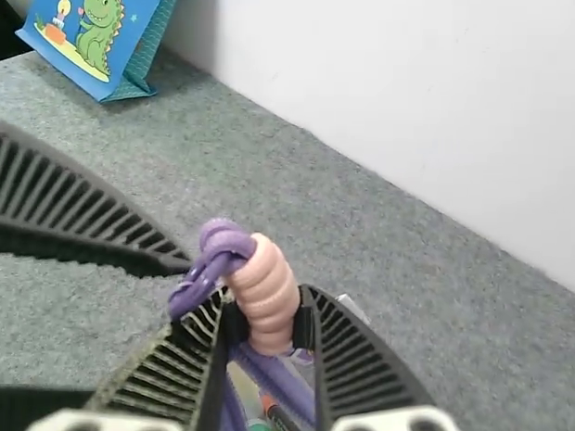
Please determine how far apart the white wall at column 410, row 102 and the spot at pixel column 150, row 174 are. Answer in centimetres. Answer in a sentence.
The vector from the white wall at column 410, row 102 to the spot at pixel column 150, row 174 has a length of 28.8 centimeters.

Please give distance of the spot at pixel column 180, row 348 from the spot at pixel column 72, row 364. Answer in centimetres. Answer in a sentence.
The distance separating the spot at pixel column 180, row 348 and the spot at pixel column 72, row 364 is roughly 26.4 centimeters.

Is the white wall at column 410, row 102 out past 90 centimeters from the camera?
No.

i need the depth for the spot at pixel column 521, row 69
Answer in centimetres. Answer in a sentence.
The spot at pixel column 521, row 69 is at a depth of 37.0 centimeters.

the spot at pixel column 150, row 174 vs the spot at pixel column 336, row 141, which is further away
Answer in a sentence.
Of the spot at pixel column 150, row 174 and the spot at pixel column 336, row 141, the more distant from the viewpoint is the spot at pixel column 336, row 141.

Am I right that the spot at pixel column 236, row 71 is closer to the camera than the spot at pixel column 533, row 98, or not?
No.

